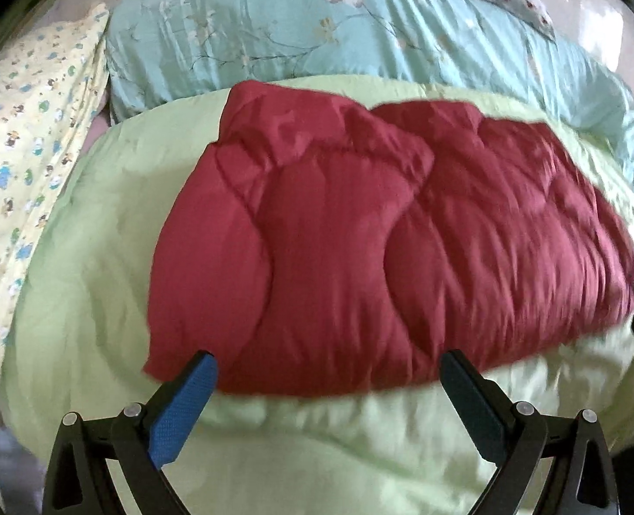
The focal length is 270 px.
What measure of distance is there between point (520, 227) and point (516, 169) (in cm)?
8.5

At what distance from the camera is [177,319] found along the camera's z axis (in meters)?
0.134

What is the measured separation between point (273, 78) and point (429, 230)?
536mm

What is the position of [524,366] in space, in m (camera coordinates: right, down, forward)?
(0.186, 0.096, 0.176)

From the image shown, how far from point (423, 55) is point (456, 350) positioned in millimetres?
626

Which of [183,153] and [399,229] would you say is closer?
[399,229]

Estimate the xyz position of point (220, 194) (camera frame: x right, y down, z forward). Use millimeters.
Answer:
(-69, -45, 183)

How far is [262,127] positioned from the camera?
0.699ft

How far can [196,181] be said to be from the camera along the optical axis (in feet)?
0.632

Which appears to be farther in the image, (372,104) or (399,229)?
(372,104)

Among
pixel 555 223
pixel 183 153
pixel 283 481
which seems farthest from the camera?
pixel 183 153

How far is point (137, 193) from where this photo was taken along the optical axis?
0.337 metres

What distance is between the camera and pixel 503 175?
174mm

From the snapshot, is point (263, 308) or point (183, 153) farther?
point (183, 153)

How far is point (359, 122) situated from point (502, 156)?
0.141 metres

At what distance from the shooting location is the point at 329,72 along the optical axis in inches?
19.29

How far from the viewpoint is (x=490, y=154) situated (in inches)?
7.73

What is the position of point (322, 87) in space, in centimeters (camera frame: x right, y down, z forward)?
(0.7, -34.4, 47.2)

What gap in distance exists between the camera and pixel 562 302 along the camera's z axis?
120 millimetres

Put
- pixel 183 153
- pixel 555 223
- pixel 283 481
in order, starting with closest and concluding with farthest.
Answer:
pixel 283 481 < pixel 555 223 < pixel 183 153

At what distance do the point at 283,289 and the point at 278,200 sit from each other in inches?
2.61

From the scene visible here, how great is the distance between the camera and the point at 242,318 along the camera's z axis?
0.133 meters

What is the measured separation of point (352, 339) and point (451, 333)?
0.171 ft
